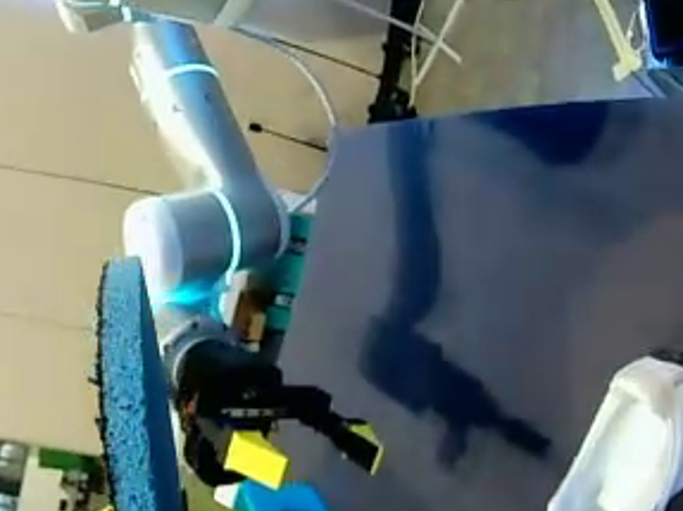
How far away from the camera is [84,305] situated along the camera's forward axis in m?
2.142

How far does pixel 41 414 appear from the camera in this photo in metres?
2.216

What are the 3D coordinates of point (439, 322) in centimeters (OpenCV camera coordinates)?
(13.4, 8.5, 66.8)

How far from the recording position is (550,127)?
545mm

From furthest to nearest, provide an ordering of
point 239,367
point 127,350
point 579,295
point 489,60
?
point 489,60
point 579,295
point 239,367
point 127,350

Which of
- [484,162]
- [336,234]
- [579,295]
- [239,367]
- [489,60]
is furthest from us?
[489,60]

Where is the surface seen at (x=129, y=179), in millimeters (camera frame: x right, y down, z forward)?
(-898, -343, 2022)

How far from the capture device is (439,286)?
0.683 m

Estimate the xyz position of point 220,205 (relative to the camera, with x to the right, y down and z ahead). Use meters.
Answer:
(-0.125, -0.053, 0.513)

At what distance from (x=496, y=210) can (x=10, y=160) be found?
1.989 meters

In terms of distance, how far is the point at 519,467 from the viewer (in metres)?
0.482

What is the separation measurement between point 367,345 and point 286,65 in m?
1.623

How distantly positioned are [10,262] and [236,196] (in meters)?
1.978

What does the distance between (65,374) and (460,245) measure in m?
2.261

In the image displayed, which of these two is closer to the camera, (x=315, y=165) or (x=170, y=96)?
(x=170, y=96)

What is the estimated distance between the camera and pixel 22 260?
77.04 inches

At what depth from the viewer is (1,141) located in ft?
5.676

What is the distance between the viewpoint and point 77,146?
188.1cm

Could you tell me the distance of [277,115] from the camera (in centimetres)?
212.6

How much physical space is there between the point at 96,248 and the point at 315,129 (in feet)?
3.709

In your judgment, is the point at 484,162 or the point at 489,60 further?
the point at 489,60

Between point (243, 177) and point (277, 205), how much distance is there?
0.048 m
